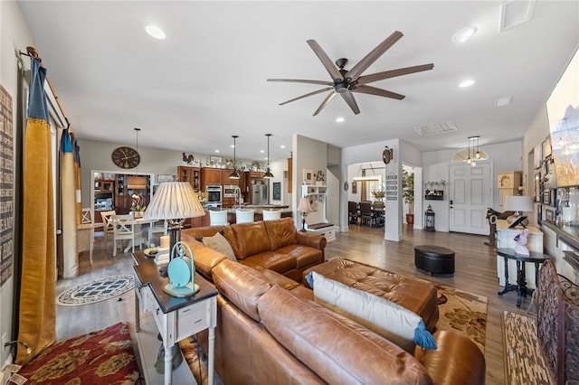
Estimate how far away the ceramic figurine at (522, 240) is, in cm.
290.2
